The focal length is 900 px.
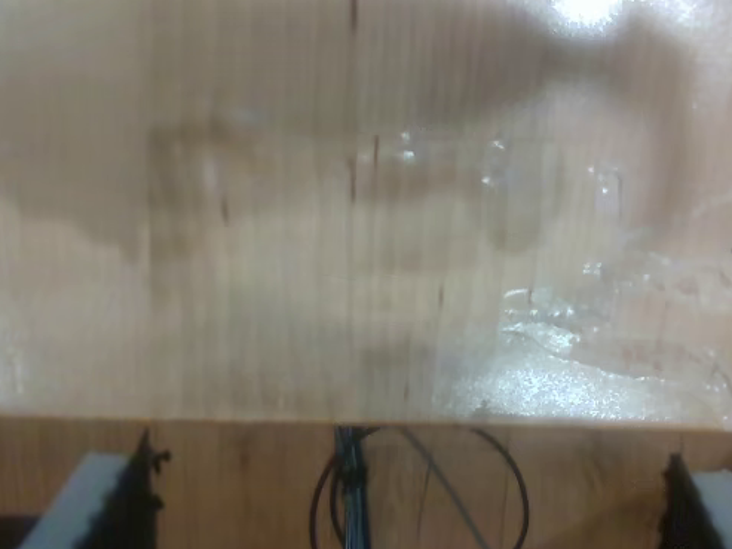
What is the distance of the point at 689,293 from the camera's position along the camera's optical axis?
195 mm

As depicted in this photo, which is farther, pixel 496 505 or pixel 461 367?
pixel 496 505

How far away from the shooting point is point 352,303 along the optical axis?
0.643 feet

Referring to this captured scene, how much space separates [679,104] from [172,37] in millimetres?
104

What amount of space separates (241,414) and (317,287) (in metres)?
0.03

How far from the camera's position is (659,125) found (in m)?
0.19

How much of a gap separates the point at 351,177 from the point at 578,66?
0.05 meters

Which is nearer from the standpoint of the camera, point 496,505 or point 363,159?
point 363,159

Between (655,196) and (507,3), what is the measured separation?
2.02 inches

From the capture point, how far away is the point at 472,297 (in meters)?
0.20

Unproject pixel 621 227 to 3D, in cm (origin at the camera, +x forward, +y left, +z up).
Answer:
(19.1, -5.5, 1.0)

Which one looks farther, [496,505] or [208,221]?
[496,505]

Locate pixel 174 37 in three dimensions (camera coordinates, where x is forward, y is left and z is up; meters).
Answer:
(0.183, 0.038, 0.047)

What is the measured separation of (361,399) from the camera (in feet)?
0.66

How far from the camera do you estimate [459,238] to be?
0.631ft

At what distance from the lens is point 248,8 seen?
181 mm

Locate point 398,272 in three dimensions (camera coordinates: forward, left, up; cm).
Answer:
(19.4, -0.7, 0.0)

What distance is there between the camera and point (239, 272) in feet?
0.64

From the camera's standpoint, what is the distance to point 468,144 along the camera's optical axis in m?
0.19

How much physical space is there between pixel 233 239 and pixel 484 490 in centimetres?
32.3

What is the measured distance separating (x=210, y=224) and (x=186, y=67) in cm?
3.3
